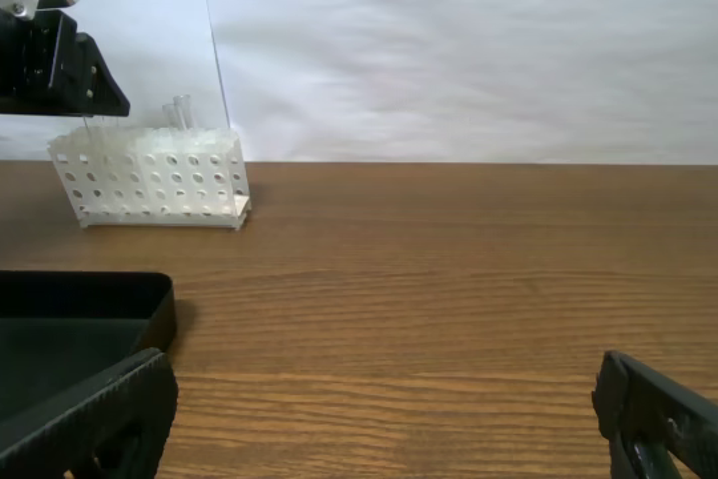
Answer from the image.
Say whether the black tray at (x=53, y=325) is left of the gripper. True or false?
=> True
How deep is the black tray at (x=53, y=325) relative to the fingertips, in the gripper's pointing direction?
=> 19.4 centimeters
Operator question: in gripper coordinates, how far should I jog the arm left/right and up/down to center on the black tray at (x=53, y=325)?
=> Left: 26.6 centimeters, then down: 14.6 centimeters
